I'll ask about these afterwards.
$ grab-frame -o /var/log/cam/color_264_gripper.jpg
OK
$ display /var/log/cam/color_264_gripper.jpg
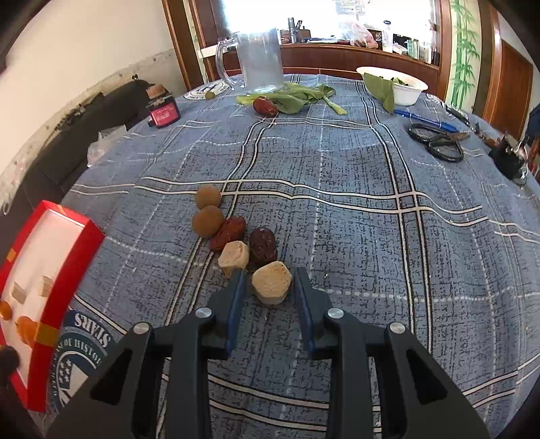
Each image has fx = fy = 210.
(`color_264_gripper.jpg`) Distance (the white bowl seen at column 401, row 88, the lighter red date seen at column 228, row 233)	36.5 centimeters
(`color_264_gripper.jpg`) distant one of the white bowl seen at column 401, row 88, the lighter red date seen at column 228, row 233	the white bowl
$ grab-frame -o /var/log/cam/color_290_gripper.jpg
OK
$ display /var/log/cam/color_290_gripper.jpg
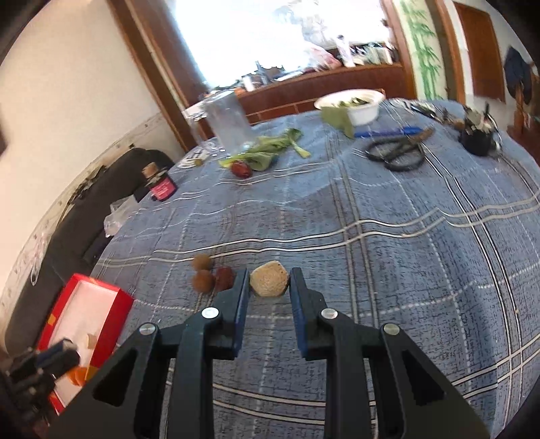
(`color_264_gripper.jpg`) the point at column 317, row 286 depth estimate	11.9 centimeters
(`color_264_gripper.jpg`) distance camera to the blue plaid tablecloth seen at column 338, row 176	17.8 centimeters
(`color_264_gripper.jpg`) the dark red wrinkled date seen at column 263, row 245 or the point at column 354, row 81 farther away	the point at column 354, row 81
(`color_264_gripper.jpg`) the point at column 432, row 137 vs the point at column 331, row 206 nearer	the point at column 331, row 206
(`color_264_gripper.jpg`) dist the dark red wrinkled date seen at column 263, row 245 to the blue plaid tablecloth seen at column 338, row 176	10.0 centimeters
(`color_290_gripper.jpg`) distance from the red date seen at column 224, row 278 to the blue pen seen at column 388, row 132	34.5 centimeters
